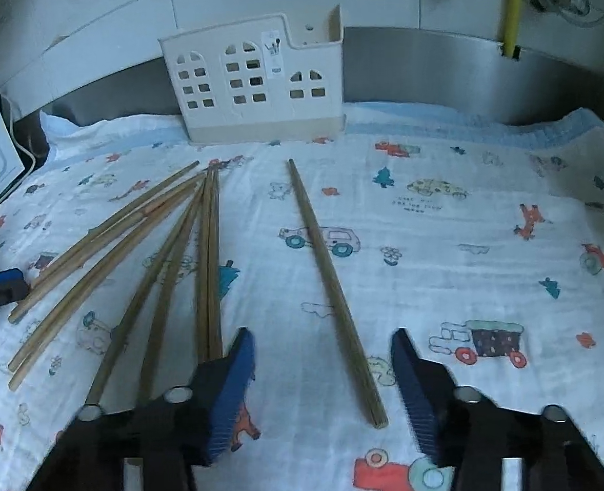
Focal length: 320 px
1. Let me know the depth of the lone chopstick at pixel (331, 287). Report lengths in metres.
0.180m
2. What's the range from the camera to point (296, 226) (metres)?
0.225m
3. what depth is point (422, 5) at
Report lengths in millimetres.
289mm
